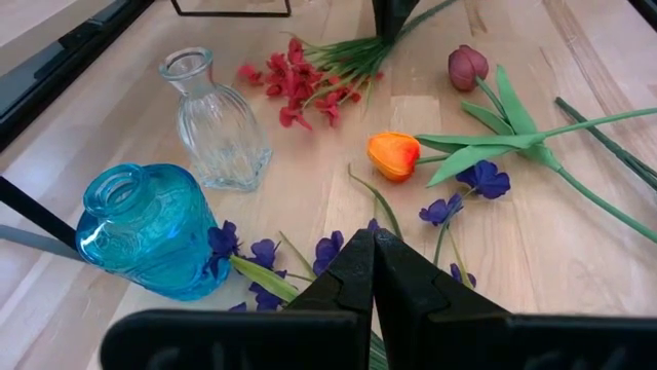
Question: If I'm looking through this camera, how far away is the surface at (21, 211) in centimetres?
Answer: Relative to the camera, the surface at (21, 211) sits at a depth of 20.4 centimeters.

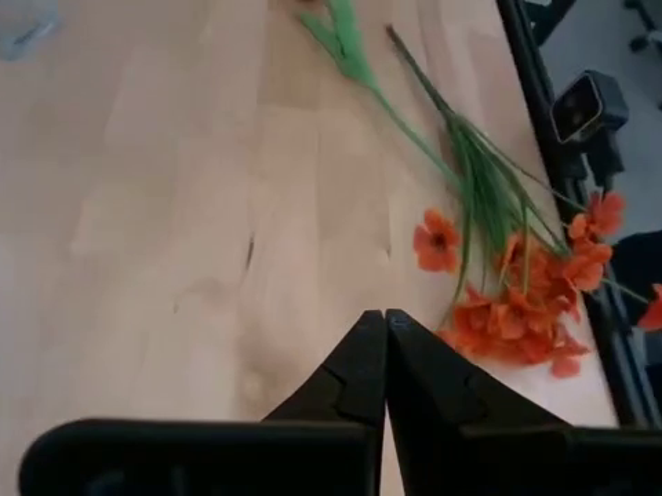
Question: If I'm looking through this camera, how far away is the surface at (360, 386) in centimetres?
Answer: Relative to the camera, the surface at (360, 386) sits at a depth of 6.7 centimeters.

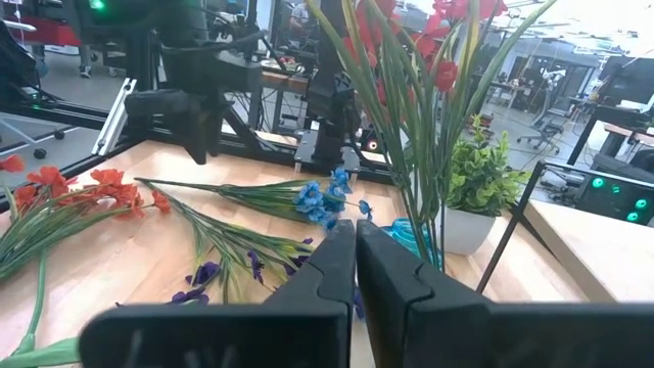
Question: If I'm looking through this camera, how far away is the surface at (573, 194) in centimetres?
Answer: Relative to the camera, the surface at (573, 194) sits at a depth of 338.9 centimeters.

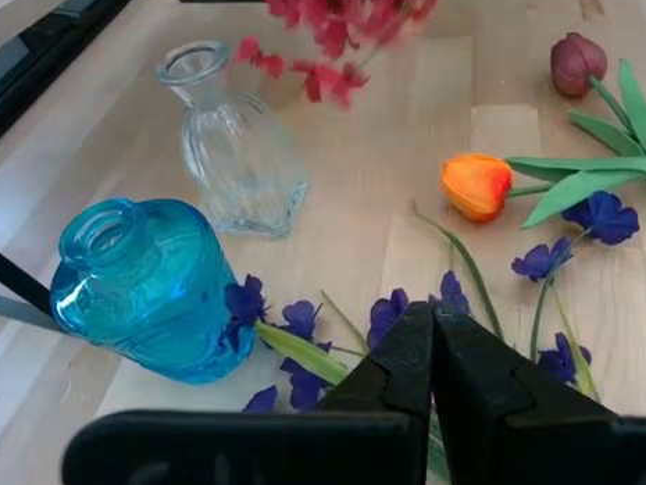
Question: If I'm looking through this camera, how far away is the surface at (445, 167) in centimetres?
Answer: Relative to the camera, the surface at (445, 167) sits at a depth of 25.8 centimeters.

